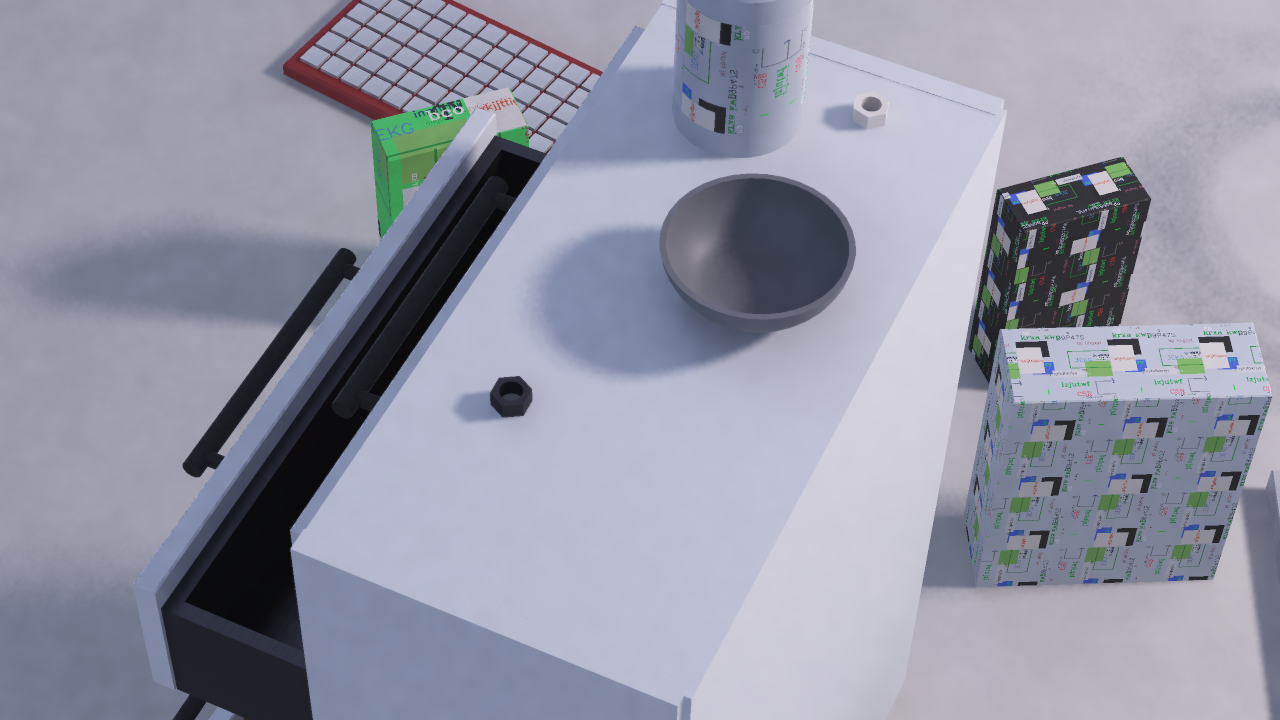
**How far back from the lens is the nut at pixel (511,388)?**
Roughly 1.18 m from the viewpoint.

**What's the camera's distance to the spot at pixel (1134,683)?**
Maybe 1.69 m.

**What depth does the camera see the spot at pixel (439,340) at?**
The camera is 1.20 m from the spot at pixel (439,340).

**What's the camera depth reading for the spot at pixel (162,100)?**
Maybe 2.00 m.

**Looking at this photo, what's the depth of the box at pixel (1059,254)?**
1.75 m.

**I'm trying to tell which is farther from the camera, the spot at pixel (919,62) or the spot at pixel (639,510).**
Farther: the spot at pixel (919,62)

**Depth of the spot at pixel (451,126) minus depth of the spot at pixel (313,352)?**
About 0.41 m.

